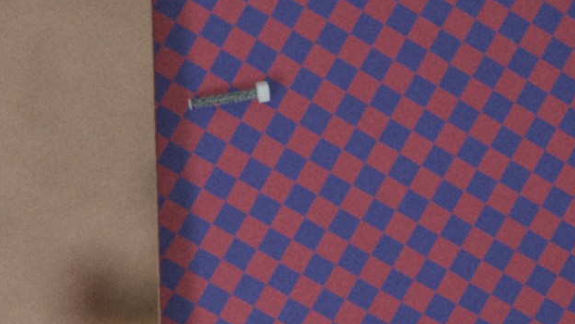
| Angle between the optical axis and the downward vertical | 8 degrees |
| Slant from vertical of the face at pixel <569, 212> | 90 degrees |
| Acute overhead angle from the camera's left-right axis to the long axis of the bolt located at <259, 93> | 10 degrees |
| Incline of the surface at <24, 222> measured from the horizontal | 0 degrees |
